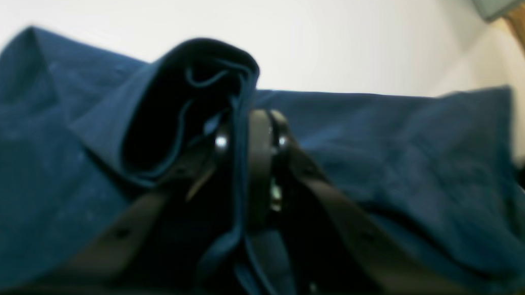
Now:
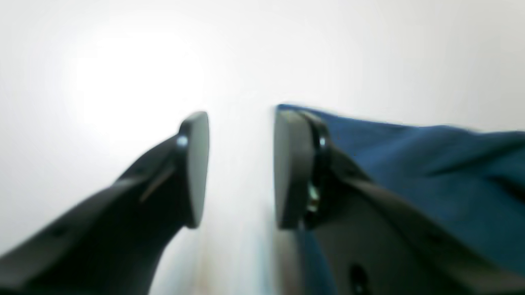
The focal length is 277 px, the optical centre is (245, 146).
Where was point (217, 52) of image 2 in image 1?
[47, 14]
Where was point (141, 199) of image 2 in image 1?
on the gripper
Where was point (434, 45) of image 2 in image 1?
[283, 8]
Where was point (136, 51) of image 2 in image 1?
out of view
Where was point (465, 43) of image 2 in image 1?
[313, 6]
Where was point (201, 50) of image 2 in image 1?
[28, 12]
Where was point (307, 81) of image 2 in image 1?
[150, 40]
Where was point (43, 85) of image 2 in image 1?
out of view
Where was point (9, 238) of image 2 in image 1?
out of view
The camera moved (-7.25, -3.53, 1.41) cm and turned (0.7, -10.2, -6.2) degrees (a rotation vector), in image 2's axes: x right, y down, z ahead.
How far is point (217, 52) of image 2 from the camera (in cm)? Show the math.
In image 1: (47, 14)
Lens distortion: small
Corrected for the turn = (47, 14) rotated by (-0.7, 10.2, 6.2) degrees = (128, 14)
Shift in x = 128 − 217 = -89 px
Pixels from centre = 128 − 245 = -117 px
Depth = (focal length × move right − pixels from centre × move ahead) ÷ shift = (277 × (-7.25) − (-117) × 1.41) ÷ (-89) = (-2008.25 − (-164.97)) ÷ (-89) = -1843.28 ÷ (-89) = 20.7 cm
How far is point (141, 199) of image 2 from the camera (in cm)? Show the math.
In image 1: it moves with the camera, so can't triangulate
Depth ≈ 7.1 cm
